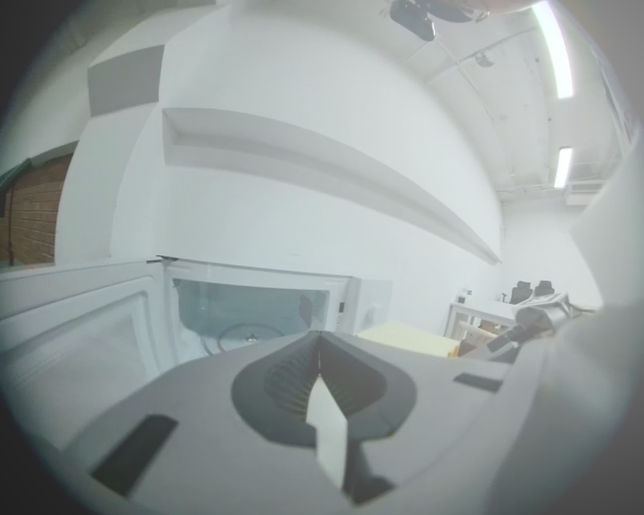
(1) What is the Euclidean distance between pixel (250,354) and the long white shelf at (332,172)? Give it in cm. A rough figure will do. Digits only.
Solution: 75
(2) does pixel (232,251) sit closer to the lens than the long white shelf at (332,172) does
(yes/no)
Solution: Yes
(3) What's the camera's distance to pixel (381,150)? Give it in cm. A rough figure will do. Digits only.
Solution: 57
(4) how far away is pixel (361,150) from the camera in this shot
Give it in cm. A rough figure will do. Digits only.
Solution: 53
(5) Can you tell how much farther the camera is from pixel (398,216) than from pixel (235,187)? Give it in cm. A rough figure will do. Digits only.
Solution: 33
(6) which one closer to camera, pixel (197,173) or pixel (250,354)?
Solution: pixel (250,354)
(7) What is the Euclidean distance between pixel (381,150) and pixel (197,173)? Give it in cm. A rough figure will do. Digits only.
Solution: 77
